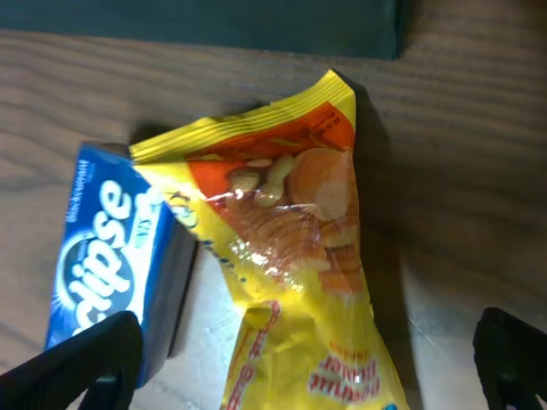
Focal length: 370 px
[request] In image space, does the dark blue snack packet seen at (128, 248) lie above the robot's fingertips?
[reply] yes
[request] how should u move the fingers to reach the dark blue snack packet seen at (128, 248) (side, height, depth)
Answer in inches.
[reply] 2.2 inches left, 0.4 inches up, 1.0 inches forward
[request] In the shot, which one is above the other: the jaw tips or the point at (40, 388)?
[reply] the jaw tips
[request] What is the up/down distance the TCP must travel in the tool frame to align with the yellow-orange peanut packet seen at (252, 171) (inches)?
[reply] 1.6 inches up
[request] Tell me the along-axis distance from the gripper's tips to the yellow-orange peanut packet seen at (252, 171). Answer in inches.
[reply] 0.6 inches
